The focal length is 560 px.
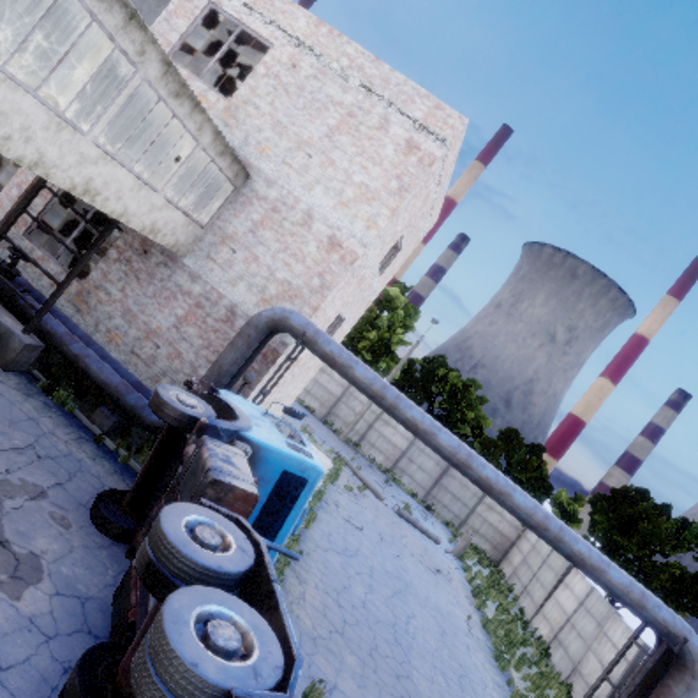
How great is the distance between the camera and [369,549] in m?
21.8

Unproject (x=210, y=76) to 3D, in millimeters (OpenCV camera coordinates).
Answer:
(-5202, -10223, 20004)

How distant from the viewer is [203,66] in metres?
19.2

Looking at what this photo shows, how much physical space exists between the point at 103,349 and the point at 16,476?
554 cm

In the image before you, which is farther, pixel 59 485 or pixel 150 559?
pixel 59 485

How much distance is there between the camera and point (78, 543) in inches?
379

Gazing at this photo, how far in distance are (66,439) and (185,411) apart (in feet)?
13.0

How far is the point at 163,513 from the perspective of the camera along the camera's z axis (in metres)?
6.67

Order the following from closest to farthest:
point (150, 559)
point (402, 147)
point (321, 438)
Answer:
point (150, 559), point (402, 147), point (321, 438)

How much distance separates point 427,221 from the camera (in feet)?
75.6

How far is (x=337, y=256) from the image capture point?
51.3 feet

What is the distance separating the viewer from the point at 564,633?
27.4 metres

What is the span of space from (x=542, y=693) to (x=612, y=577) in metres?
10.0

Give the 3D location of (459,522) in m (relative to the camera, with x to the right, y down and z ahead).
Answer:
(7.25, 11.48, 39.69)

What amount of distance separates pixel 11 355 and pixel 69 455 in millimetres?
3049

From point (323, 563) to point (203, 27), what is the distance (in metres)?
17.6

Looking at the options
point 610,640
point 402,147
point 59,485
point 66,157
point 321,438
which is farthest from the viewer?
point 321,438

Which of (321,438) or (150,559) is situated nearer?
(150,559)

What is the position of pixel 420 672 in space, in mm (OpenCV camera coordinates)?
(1779, 8321, 15556)

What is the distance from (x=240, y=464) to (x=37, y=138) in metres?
6.08

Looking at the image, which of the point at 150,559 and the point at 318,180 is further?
the point at 318,180

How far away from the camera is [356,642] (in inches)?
563

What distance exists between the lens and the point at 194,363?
1578 centimetres
